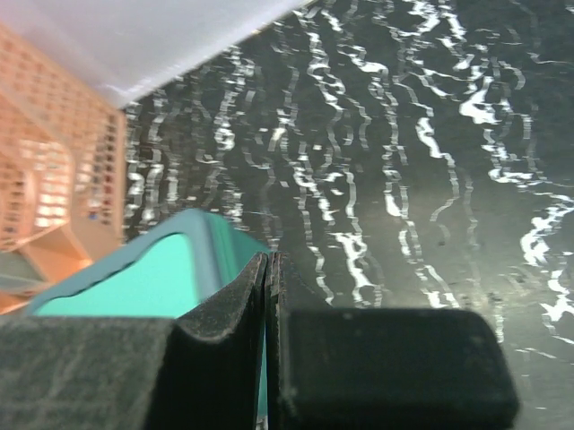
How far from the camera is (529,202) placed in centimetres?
30.6

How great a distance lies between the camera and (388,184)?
37.0 centimetres

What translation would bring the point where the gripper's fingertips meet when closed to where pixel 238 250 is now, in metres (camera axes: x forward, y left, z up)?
(0.126, 0.030, -0.008)

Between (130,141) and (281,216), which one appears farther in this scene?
(130,141)

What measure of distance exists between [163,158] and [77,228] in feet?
0.53

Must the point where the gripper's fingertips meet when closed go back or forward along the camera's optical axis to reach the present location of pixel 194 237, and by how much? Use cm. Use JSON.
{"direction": "forward", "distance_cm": 10.5}

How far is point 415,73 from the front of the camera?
0.40 metres

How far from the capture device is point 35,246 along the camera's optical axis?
0.48 metres

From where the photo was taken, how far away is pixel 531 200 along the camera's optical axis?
30.6 cm

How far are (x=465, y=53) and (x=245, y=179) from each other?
11.51 inches

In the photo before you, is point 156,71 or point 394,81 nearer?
point 394,81

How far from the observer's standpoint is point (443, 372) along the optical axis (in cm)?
3.1

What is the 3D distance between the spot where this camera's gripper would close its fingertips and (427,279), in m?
0.22

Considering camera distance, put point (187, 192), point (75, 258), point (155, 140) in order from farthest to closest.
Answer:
point (155, 140)
point (75, 258)
point (187, 192)

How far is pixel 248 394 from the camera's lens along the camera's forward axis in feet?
0.21

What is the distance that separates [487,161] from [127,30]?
55.6cm

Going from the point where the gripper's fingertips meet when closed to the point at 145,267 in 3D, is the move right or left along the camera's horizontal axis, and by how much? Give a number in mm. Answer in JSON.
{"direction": "left", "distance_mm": 98}

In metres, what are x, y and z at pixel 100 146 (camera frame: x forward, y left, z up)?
(0.560, 0.298, 0.115)

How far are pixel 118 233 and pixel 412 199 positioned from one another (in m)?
0.42

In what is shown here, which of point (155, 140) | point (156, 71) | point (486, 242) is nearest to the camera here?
point (486, 242)

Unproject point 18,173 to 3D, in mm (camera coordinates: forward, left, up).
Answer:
(586, 452, 76)

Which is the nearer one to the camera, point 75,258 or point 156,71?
point 75,258

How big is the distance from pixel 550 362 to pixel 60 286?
39.8cm

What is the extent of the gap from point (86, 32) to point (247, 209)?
40.5cm

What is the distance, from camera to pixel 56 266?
0.50 m

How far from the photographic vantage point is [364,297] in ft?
1.11

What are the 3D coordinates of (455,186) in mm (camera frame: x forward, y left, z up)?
(339, -162, 30)
